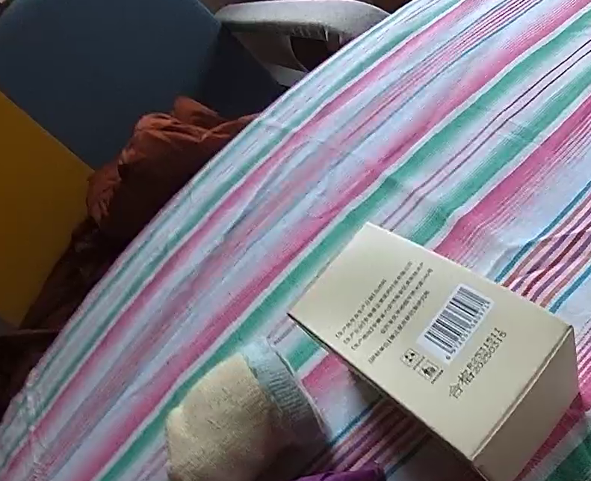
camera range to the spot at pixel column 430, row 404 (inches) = 4.8
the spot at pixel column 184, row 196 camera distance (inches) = 16.0
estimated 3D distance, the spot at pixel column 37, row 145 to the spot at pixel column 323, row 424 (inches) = 32.9
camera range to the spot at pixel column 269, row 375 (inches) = 7.4
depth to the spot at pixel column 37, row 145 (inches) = 30.9
